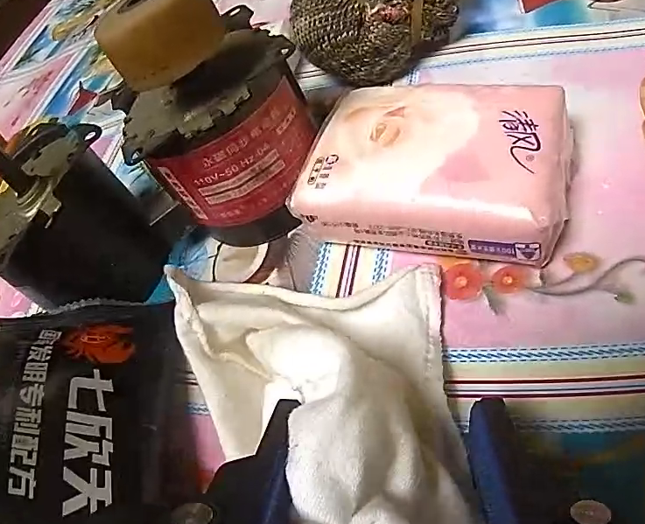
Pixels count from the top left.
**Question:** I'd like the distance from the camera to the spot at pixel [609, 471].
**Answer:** ~0.103 meters

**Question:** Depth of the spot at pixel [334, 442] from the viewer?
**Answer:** ~0.095 meters

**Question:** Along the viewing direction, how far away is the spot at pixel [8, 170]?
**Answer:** ~0.174 meters

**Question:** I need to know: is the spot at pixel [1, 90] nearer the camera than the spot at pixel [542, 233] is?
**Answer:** no

